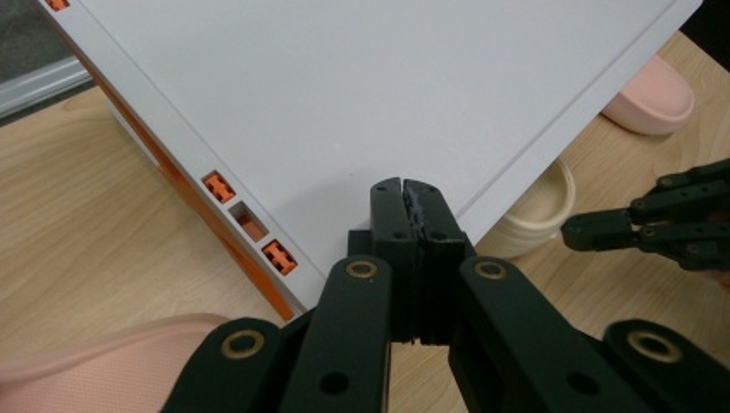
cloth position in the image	no cloth visible
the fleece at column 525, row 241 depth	fleece not visible
shelf (x, y)	column 362, row 85
